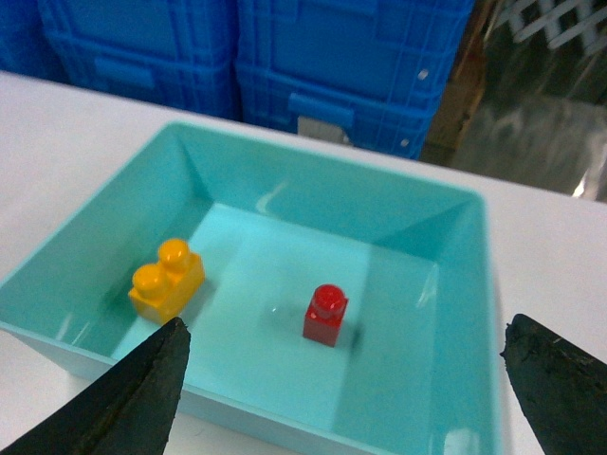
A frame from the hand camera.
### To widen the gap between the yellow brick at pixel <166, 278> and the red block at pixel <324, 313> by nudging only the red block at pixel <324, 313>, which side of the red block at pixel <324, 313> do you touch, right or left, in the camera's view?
left

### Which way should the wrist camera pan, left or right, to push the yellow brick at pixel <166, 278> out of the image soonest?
right

